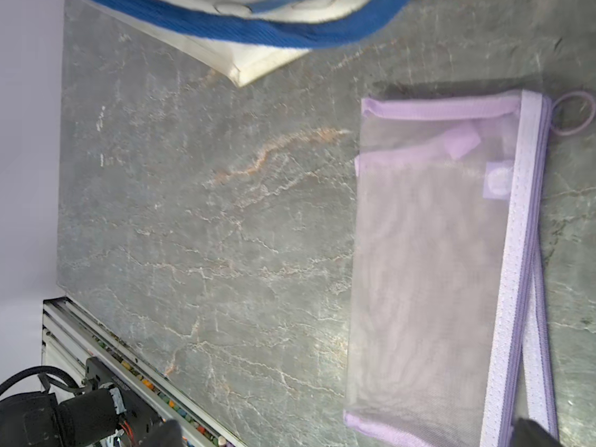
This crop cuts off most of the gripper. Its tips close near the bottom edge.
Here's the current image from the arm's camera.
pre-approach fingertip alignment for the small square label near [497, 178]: right: 3.6 in, then up: 1.0 in
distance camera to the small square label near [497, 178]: 8.4 in
